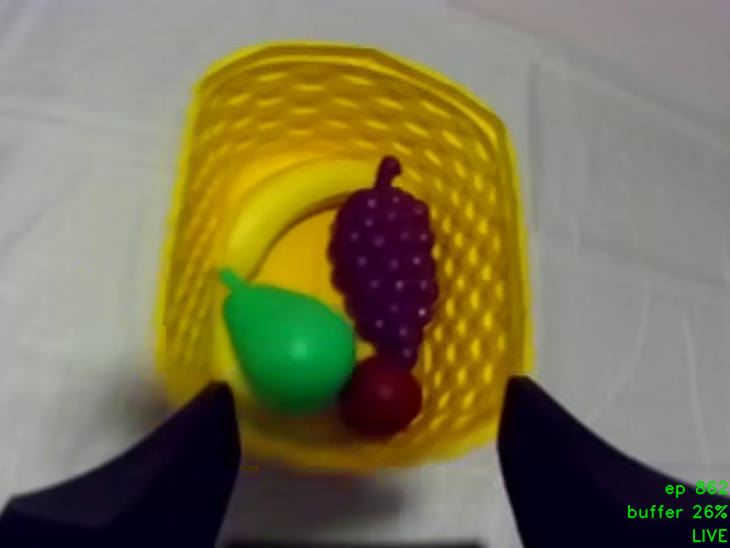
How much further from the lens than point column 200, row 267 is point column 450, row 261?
2.6in
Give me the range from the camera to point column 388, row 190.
12.7in
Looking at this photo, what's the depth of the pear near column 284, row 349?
10.1in
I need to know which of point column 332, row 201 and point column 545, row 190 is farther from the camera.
point column 545, row 190
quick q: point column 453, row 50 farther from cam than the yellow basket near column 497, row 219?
yes
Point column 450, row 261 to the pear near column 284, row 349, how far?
5.0in
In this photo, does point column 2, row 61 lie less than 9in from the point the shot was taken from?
no
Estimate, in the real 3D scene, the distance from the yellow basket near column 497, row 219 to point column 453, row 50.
8.4in
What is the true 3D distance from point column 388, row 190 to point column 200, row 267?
4.6in
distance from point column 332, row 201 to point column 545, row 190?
7.2in
